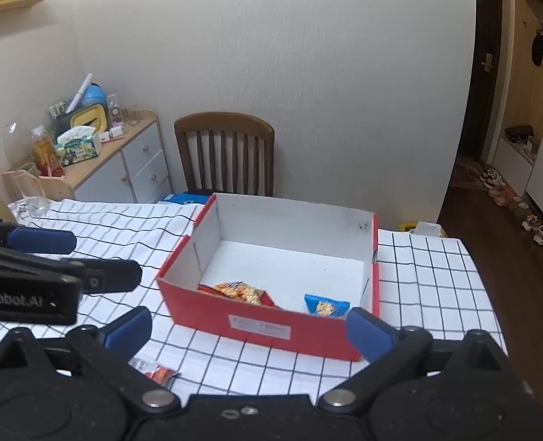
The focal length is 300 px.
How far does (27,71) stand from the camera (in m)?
0.76

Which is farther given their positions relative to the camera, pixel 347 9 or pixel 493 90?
pixel 493 90

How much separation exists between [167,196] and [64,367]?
4.380 feet

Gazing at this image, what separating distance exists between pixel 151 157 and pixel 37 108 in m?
0.52

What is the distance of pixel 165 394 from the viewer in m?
0.05

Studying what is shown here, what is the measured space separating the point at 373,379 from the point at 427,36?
3.924 feet

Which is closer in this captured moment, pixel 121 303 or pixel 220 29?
pixel 121 303

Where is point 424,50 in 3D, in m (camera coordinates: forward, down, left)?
(0.895, -0.620, -0.565)

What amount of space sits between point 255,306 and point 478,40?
2.97 meters

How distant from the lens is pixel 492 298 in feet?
4.32

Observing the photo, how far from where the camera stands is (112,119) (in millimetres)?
1075

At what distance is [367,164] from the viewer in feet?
3.98

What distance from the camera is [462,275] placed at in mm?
491

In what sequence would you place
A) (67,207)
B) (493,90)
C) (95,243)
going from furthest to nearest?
(493,90)
(67,207)
(95,243)

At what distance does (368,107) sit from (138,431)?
119.7cm

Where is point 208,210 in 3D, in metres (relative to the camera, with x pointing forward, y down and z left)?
(0.497, -0.017, 0.103)

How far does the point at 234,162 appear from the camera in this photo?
1243 mm

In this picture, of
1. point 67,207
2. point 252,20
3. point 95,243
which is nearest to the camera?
point 95,243

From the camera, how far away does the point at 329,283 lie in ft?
1.61

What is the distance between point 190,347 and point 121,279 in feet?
0.91

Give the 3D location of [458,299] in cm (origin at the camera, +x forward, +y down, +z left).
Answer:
(44.8, 12.9, -32.5)

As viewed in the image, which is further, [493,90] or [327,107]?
[493,90]

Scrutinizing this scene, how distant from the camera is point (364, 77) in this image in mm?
1006
